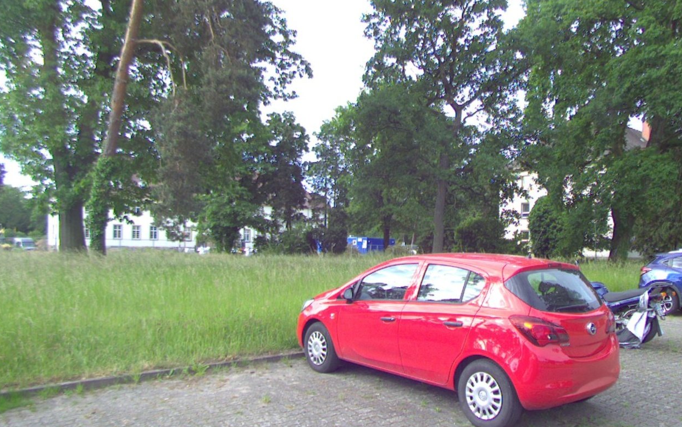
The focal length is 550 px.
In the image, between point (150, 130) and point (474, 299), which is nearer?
point (474, 299)

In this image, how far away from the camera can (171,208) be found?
22414 mm

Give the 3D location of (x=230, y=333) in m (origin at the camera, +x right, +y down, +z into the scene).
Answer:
(-1.43, 1.51, 7.14)

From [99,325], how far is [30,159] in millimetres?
23003

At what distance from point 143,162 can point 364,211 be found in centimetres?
2972

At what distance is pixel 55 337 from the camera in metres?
6.43

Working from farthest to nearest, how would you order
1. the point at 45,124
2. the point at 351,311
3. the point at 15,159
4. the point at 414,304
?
the point at 15,159 → the point at 45,124 → the point at 351,311 → the point at 414,304

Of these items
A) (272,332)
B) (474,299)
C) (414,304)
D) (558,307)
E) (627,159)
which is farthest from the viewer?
(627,159)

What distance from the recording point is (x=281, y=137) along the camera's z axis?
2151 inches

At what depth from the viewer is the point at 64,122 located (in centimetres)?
2481

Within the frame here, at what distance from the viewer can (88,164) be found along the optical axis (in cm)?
2666

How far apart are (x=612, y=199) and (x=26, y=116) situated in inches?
1188

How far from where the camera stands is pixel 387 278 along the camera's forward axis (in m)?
5.88

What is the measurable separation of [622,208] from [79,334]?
3006 cm

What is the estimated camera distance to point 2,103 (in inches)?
1026

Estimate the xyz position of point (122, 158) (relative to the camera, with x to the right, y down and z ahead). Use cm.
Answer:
(-988, -237, 2544)

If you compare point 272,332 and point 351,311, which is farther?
point 272,332

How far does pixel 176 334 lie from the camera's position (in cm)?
701

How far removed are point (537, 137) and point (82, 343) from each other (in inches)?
1041

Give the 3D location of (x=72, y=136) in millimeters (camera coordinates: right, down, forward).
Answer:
(-14213, -3904, 29962)

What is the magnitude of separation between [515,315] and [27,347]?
5158 mm

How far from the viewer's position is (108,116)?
23.4 m
